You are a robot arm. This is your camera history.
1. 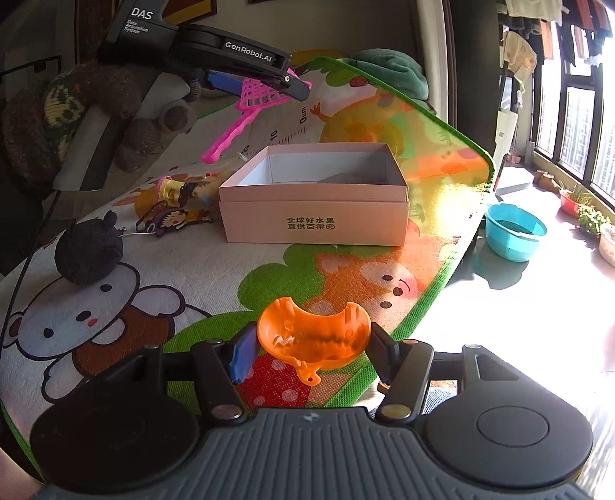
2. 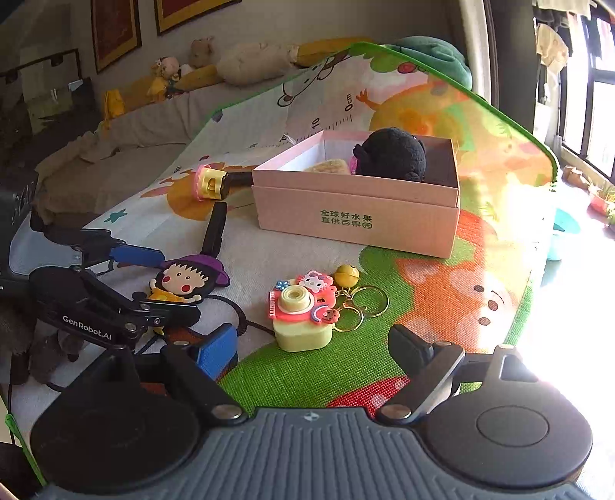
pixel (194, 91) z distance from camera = 126.4 cm.
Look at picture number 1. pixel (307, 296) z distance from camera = 24.4 cm.
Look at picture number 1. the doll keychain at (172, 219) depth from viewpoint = 37.6 cm.
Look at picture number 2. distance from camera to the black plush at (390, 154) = 24.9 cm.
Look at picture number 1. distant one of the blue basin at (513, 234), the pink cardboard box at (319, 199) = The blue basin.
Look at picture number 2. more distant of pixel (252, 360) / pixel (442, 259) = Pixel (442, 259).
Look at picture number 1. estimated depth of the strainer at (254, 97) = 25.0 cm.
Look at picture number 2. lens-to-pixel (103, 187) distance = 100.9 cm.
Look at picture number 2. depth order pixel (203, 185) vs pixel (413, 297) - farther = Pixel (203, 185).
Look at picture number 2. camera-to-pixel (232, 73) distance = 107.4 cm.
